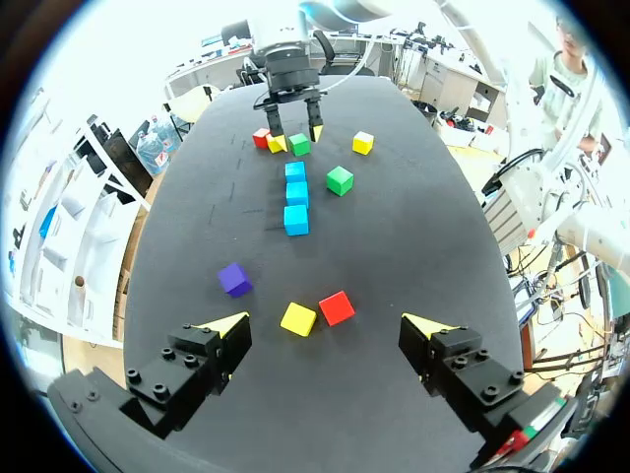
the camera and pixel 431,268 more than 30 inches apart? nope
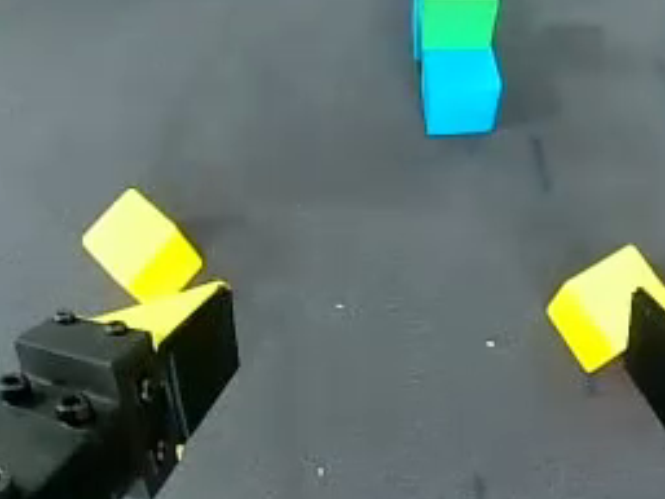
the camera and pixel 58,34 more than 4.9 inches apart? yep
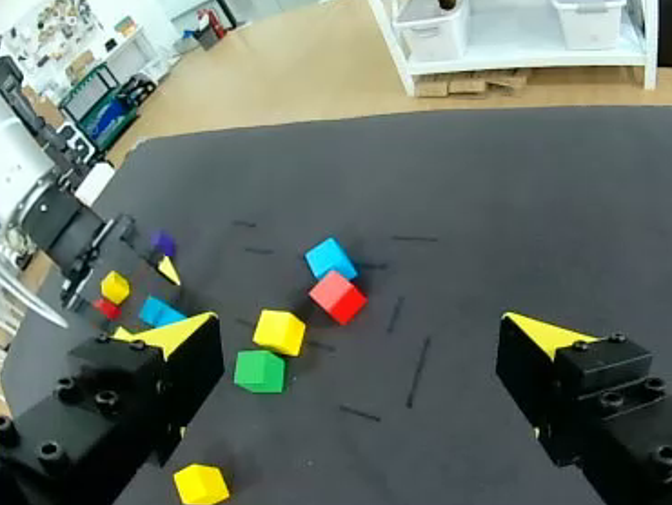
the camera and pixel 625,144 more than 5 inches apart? yep
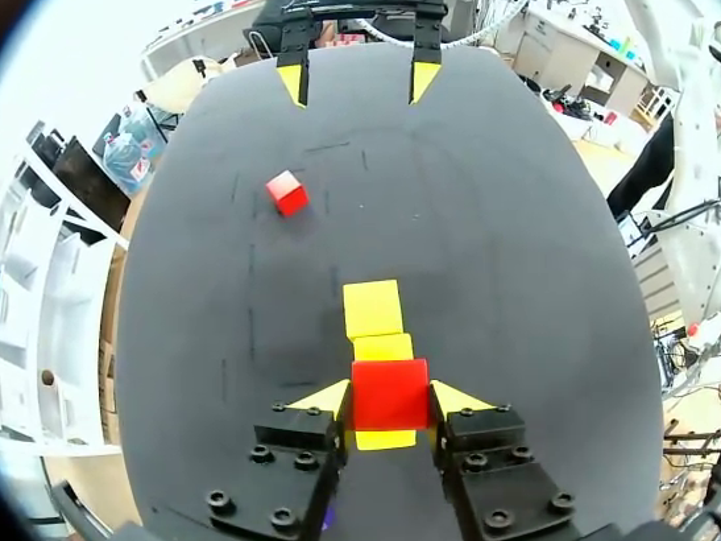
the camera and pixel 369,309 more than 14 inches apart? nope
